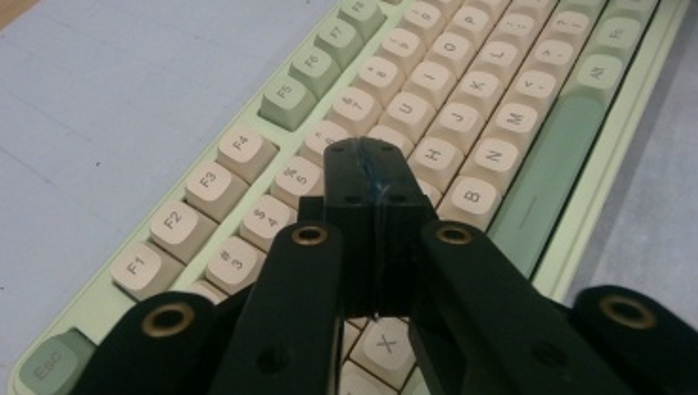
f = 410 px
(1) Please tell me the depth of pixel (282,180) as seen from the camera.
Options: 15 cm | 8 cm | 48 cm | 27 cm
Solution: 15 cm
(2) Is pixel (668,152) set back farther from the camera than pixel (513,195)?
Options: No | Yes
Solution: Yes
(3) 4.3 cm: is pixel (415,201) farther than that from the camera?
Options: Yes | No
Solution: Yes
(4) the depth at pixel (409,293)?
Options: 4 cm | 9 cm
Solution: 9 cm
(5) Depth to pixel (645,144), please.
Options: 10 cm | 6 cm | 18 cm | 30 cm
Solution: 18 cm
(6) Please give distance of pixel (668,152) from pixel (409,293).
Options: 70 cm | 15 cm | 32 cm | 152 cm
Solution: 15 cm
